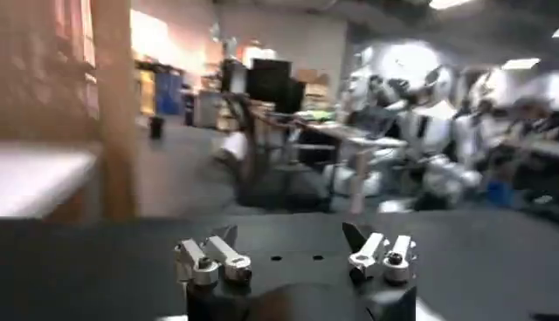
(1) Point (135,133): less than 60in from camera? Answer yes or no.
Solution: Yes.
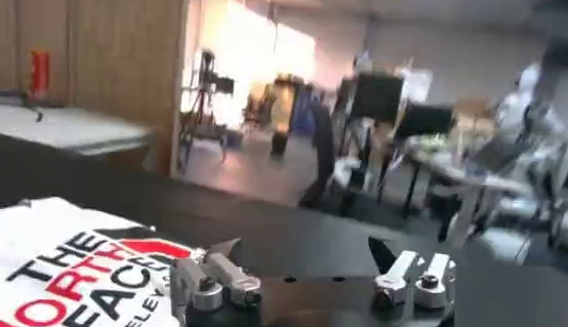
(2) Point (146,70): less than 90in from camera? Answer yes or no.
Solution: Yes.
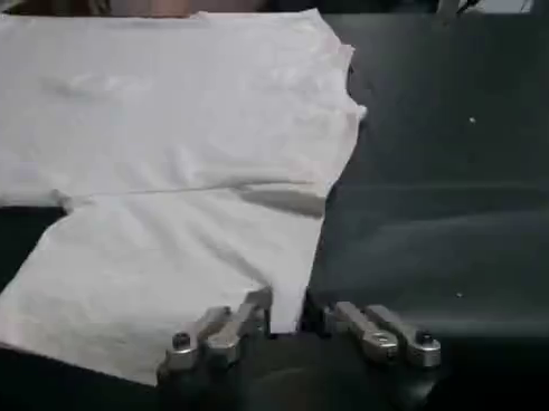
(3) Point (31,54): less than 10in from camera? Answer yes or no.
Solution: No.
